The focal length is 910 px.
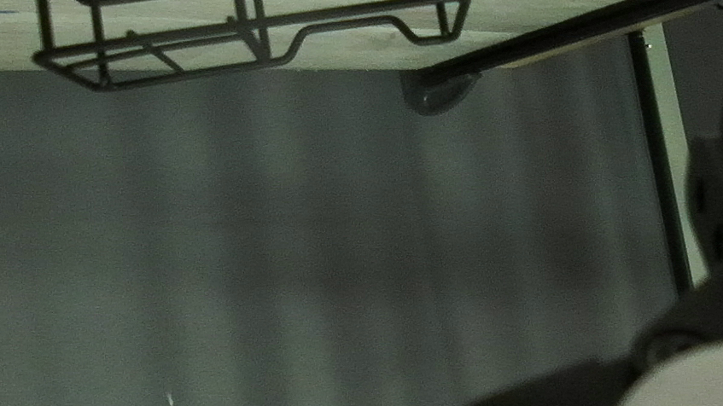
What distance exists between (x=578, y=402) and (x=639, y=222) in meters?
1.111

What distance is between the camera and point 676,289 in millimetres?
1178

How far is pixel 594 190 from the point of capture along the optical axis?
113.4cm

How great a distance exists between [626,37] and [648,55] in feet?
0.132

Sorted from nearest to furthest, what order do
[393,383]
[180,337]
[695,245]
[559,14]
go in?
[559,14] < [180,337] < [393,383] < [695,245]

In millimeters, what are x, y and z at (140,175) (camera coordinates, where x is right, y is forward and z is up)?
(-194, 863, 27)

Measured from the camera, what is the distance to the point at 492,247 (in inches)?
41.22

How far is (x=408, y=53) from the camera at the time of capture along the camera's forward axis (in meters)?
0.868

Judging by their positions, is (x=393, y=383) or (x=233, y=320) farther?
(x=393, y=383)

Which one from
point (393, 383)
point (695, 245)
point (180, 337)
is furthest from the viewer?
point (695, 245)

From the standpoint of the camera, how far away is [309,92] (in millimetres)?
952

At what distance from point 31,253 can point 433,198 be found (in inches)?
15.86

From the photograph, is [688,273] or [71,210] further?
[688,273]

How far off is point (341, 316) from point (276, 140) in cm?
18.7

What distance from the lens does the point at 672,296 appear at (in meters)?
1.174

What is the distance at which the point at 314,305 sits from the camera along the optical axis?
93.4 centimetres

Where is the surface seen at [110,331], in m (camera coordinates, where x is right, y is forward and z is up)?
(-0.210, 0.841, -0.107)

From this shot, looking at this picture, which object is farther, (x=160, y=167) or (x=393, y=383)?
(x=393, y=383)

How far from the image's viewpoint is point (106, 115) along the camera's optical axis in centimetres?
85.1

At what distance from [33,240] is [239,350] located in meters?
0.205

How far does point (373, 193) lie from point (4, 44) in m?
0.431

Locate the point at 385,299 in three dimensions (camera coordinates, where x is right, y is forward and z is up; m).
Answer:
(0.027, 0.974, -0.099)

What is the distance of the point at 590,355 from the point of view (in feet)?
3.612
